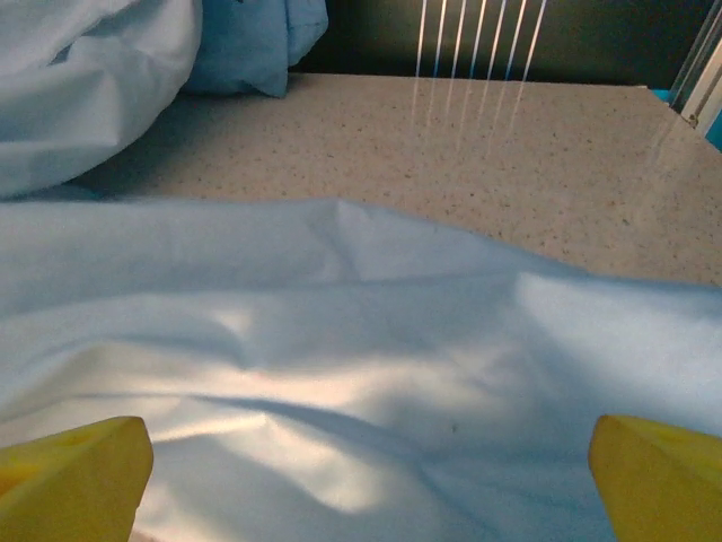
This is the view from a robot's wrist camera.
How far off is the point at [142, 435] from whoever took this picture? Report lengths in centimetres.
~9.3 cm

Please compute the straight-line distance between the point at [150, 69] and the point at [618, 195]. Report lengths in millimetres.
~298 mm

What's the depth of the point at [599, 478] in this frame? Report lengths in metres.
~0.091 m

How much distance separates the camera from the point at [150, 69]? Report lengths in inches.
~9.5 in

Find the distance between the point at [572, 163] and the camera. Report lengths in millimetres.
~317 mm

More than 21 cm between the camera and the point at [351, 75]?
yep

